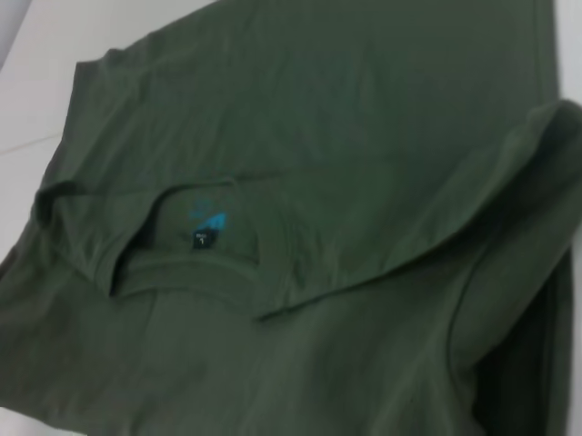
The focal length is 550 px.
**Of point (505, 245) and point (26, 300), which has the smaller depth?**
point (505, 245)

**Of point (55, 116) and point (294, 133), which has the smaller depth?**
point (294, 133)

**How far away does point (104, 334) sit from the point where this was shot, in cm? Number only.**
42.6

**Range to point (212, 195), in cm? Number only.**
42.1

**how far between point (26, 300) and point (183, 234)
Answer in cm. Number only.**
19.3

**Any idea how far point (212, 195) is from point (505, 245), in cm? Number only.**
22.7

